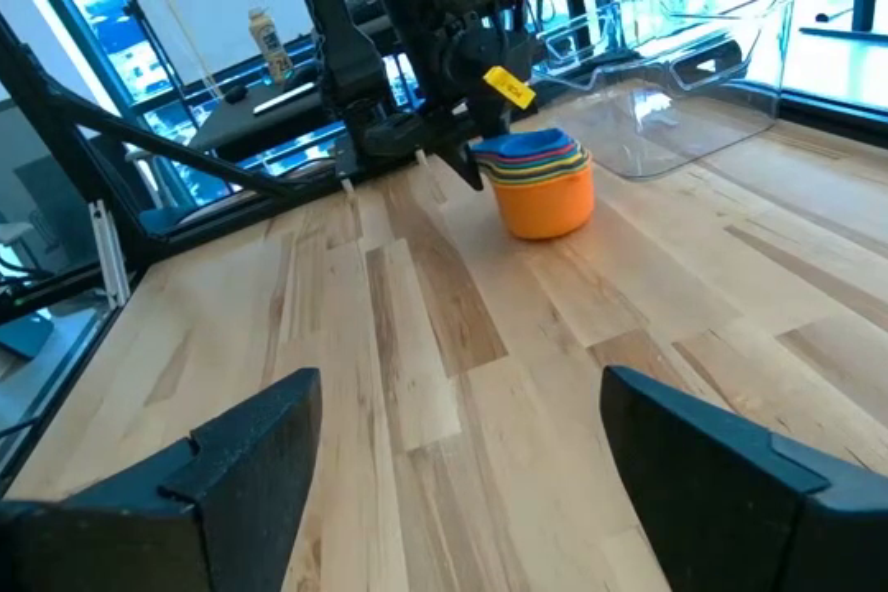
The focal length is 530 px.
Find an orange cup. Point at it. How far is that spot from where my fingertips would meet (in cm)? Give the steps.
Where the fingertips would meet: pixel (468, 388), depth ≈ 10.9 cm
Orange cup: pixel (546, 208), depth ≈ 42.8 cm
Ahead = object depth - fingertip depth = 42.8 - 10.9 = 31.9 cm
Right of the fingertips ≈ 9.4 cm
Down from the fingertips ≈ -9.1 cm
Straight-line distance = sqrt(ahead^2 + right^2 + down^2) = sqrt(31.9^2 + 9.4^2 + (-9.1)^2) = 34.5 cm
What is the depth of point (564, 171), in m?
0.413
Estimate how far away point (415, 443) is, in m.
0.317
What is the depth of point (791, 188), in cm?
39.5
